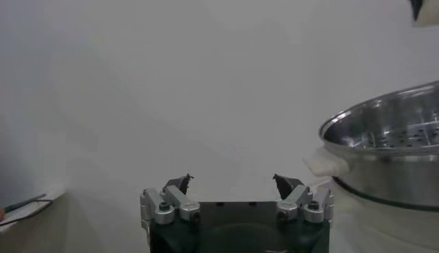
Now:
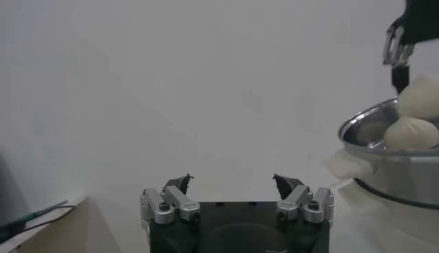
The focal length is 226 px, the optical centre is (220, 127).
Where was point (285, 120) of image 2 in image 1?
[271, 118]
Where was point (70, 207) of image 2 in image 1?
[48, 202]
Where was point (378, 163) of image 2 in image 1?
[354, 162]
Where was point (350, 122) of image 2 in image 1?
[332, 121]
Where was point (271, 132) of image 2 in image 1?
[257, 129]
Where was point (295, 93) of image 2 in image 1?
[281, 90]
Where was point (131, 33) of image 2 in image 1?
[115, 23]
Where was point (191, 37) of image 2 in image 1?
[177, 30]
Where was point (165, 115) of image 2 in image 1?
[149, 109]
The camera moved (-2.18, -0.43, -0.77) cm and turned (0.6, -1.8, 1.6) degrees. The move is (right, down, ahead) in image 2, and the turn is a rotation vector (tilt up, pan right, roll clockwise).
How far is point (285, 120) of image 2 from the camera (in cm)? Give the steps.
Match in image 1: (271, 118)
Lens distortion: small
Without the rotation = (271, 118) rotated by (-0.6, 1.8, -1.6) degrees = (278, 119)
Disparity in x = 278 - 285 = -7 px, too small to triangulate
Estimated depth ≈ 61.7 cm
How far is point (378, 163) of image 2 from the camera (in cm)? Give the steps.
Match in image 1: (354, 162)
Lens distortion: small
Without the rotation = (354, 162) rotated by (-0.6, 1.8, -1.6) degrees = (365, 161)
Disparity in x = 365 - 378 = -13 px
Pixels from centre = 365 - 220 = 145 px
Depth = (focal length × move right - pixels from centre × move ahead) / disparity = (226 × (-2.18) - 145 × (-0.77)) / (-13) = (-492.68 - (-111.65)) / (-13) = -381.03 / (-13) = 29.3 cm
